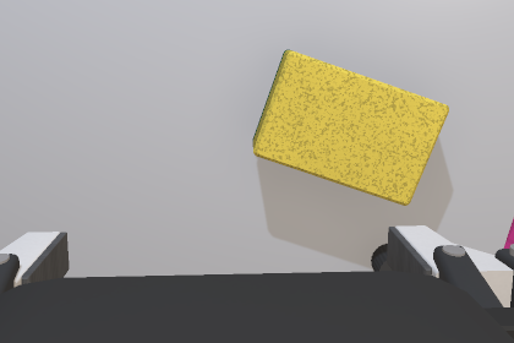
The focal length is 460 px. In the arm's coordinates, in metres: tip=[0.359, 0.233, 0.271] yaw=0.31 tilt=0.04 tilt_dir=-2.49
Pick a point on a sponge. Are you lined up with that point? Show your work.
Sponge: pixel (348, 128)
Going straight down, the gripper lands at: (240, 122)
Gap right in the picture: about 0.062 m
Gap up in the picture: about 0.002 m
Picture right, in the arm's axes = (cos(yaw), sin(yaw)) = (cos(0.31), sin(0.31)) = (0.952, 0.305)
Picture up, in the arm's axes = (-sin(yaw), cos(yaw)) = (-0.305, 0.952)
Move = gap right * picture right + gap up * picture up = 0.062 * (0.952, 0.305) + 0.002 * (-0.305, 0.952) = (0.058, 0.021) m
Target = tip + move = (0.359, 0.233) + (0.058, 0.021) = (0.417, 0.254) m
Distance to move = sqrt(0.058^2 + 0.021^2) = 0.062 m
Lined up (within 0.02 m)? 0.062 >= 0.02, so no
